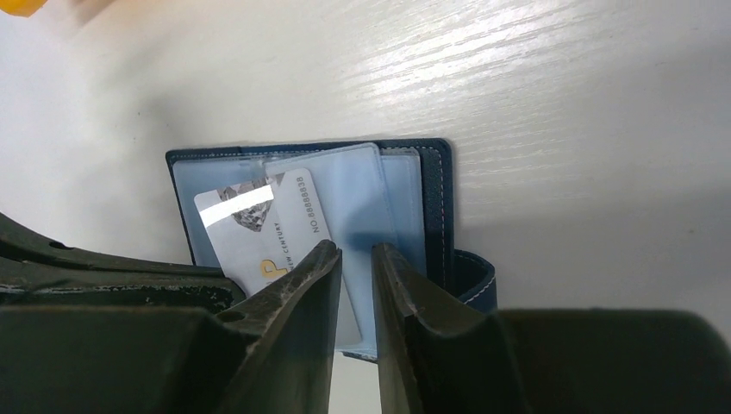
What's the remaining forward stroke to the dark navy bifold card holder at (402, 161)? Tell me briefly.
About 19 millimeters.
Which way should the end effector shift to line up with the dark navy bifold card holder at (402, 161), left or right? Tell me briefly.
Easy: right.
